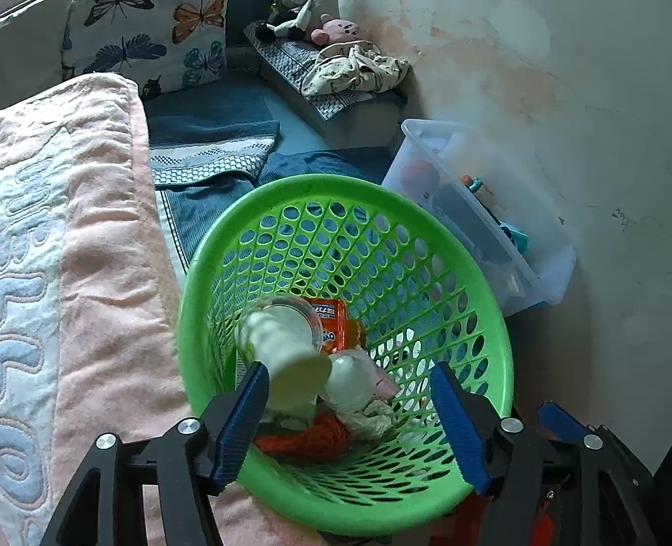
1. quick q: the paper cup at (283, 349) under 21 inches from the cam?
yes
2. camera to the basket at (476, 329) distance pls
[inches]
10.6 inches
3. Distance of point (294, 280) from the lens? [inches]
13.7 inches
4. i need the depth for point (296, 178)
[inches]
9.0 inches
5. Estimate the distance between the camera and point (572, 422). [inches]
5.9 inches
